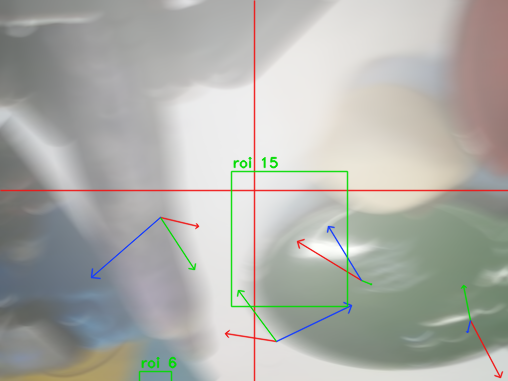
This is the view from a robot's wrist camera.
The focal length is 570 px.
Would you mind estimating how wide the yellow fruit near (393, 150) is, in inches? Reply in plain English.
That'd be about 3.5 in.
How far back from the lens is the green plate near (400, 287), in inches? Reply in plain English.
The camera is 19.2 in from the green plate near (400, 287).
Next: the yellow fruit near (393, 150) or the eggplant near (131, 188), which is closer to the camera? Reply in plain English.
The eggplant is closest.
